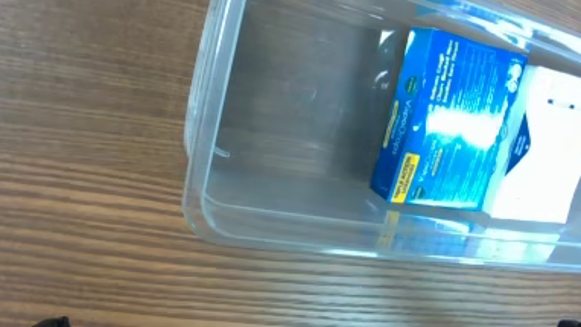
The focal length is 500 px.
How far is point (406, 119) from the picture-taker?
30.6 centimetres

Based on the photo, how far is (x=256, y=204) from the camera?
32.3cm

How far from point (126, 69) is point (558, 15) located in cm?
30.5

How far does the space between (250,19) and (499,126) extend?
173 mm

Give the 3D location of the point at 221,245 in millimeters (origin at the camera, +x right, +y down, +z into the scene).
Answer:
(-45, 54, 324)

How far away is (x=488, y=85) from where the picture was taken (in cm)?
30.6

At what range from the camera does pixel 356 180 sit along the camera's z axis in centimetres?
34.0

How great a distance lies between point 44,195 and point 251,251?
0.423ft

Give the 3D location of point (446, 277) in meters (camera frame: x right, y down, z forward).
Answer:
(0.127, 0.092, 0.393)

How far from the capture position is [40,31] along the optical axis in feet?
0.843

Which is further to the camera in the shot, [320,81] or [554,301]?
[554,301]

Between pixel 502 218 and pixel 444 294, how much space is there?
88mm

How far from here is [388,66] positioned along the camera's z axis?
0.324 meters

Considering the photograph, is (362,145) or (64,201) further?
(362,145)

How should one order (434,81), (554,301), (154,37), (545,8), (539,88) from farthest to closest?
(554,301), (545,8), (539,88), (434,81), (154,37)

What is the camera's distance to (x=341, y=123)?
1.067ft

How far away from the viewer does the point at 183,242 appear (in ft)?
1.030

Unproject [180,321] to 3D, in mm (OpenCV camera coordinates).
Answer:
(-73, 105, 329)

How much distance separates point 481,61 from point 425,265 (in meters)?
0.166

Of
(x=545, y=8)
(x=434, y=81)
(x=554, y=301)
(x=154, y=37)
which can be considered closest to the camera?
(x=154, y=37)

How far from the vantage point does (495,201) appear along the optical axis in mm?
335

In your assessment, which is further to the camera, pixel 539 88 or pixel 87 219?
pixel 539 88

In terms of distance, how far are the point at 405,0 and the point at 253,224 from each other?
175 mm
